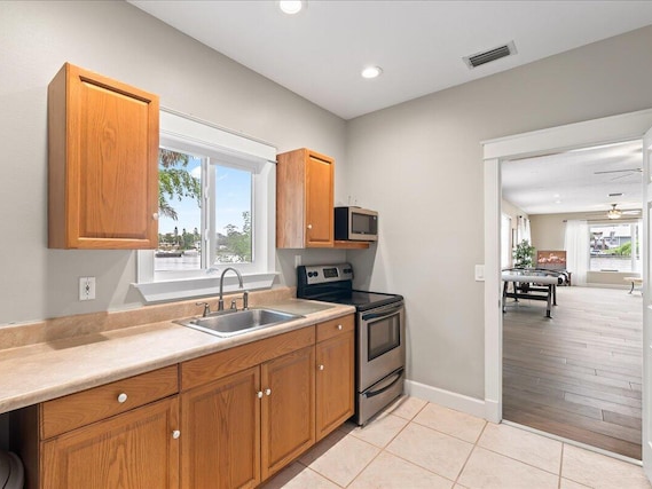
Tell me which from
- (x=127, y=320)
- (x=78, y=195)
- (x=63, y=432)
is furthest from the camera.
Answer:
(x=127, y=320)

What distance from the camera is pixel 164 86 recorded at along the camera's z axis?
1.98 metres

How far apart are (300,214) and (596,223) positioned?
43.3ft

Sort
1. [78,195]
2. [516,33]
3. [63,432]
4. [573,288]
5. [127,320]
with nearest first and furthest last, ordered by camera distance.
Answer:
[63,432], [78,195], [127,320], [516,33], [573,288]

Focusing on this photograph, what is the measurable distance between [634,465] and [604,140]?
6.79ft

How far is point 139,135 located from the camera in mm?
1583

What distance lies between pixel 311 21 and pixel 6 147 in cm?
175

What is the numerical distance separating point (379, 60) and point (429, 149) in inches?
36.1

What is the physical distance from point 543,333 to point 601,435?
322 cm

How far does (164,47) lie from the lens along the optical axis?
6.52 ft

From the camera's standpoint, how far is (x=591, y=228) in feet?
39.0

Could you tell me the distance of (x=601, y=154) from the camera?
4.70 metres

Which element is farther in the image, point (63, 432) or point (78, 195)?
point (78, 195)

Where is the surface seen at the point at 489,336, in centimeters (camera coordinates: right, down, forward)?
(129, 72, 266)

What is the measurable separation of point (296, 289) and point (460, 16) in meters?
2.25

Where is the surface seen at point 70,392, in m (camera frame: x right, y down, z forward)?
(-0.86, 0.50, 1.06)

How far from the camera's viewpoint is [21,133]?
1.45 metres

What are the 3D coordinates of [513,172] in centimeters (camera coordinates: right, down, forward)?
(327, -126, 590)

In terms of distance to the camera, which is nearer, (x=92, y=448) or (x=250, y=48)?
(x=92, y=448)

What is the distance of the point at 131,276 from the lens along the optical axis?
1.83 meters

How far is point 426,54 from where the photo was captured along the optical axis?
7.82ft

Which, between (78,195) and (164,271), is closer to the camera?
(78,195)

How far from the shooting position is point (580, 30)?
2.16 metres
